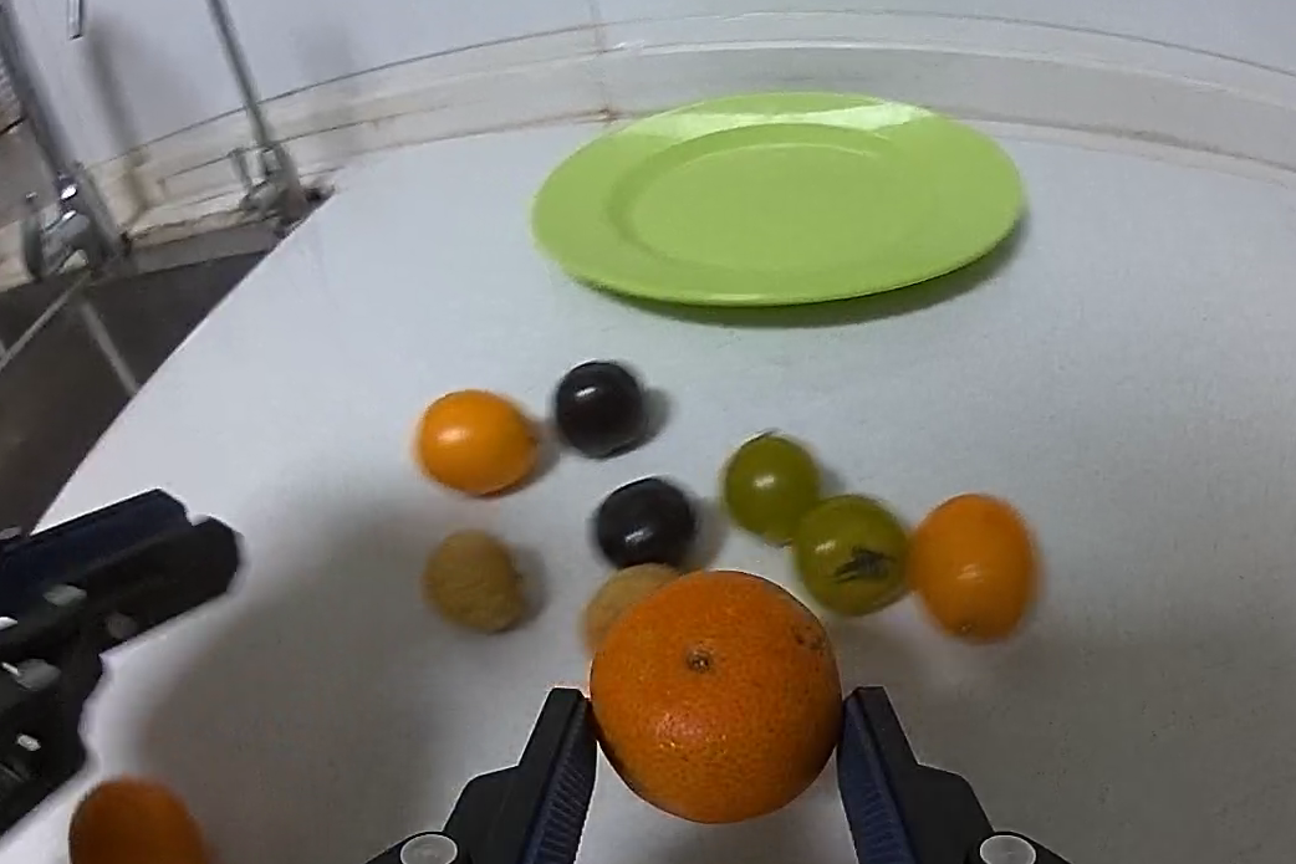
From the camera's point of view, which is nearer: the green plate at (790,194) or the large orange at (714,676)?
large orange
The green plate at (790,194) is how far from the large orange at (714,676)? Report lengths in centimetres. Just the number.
28.3
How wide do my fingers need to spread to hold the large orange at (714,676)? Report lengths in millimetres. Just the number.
36
